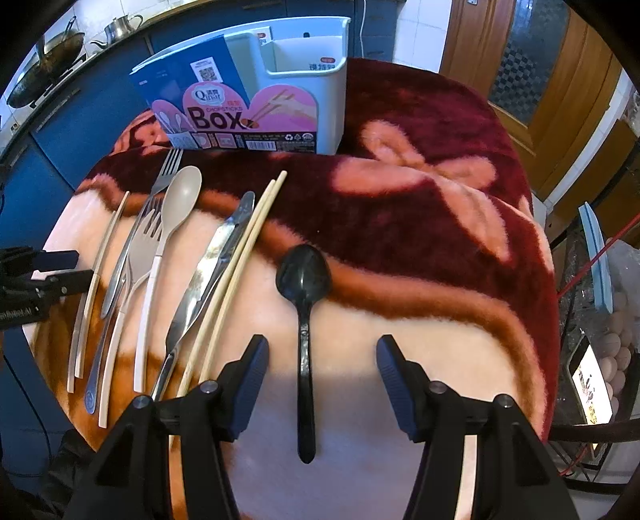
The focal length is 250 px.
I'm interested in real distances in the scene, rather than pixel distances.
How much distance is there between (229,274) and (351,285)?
2.77 inches

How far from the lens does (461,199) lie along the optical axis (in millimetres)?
155

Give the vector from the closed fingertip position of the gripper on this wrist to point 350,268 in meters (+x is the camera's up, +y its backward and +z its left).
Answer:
(0.042, -0.009, -0.016)

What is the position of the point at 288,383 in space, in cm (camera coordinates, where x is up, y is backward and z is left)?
(-5.3, -11.4, 1.6)

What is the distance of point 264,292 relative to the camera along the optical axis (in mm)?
134

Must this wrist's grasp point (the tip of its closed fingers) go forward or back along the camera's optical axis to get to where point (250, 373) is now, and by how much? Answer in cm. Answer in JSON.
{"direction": "back", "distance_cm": 3.9}

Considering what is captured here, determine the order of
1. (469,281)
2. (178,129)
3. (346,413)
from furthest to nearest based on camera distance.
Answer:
1. (178,129)
2. (469,281)
3. (346,413)

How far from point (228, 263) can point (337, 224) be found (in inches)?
2.79

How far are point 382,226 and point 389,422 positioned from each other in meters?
0.114

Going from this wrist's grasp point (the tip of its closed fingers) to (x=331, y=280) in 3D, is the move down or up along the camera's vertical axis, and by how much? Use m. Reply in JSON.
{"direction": "up", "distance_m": 0.035}

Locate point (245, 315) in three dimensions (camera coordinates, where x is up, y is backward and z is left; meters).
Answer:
(-0.020, -0.129, 0.041)

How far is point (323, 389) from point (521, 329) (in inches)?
5.09

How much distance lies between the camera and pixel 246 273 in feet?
0.458

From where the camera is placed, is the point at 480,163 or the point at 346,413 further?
the point at 480,163

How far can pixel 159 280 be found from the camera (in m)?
0.138

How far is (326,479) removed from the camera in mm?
92

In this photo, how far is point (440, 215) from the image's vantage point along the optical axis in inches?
5.91

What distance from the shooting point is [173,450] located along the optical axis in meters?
0.097

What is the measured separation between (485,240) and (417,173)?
0.071 meters

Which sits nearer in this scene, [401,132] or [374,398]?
[374,398]

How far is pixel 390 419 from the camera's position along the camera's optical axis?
0.341 ft

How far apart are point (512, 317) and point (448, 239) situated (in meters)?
0.068

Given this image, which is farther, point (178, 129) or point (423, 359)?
point (178, 129)

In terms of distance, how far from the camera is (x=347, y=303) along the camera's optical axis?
0.130 metres

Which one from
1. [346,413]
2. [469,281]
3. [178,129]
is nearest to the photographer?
[346,413]

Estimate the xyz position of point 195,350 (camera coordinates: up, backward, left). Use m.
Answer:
(-0.040, -0.118, 0.068)

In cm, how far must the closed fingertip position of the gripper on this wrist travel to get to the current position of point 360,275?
4.4
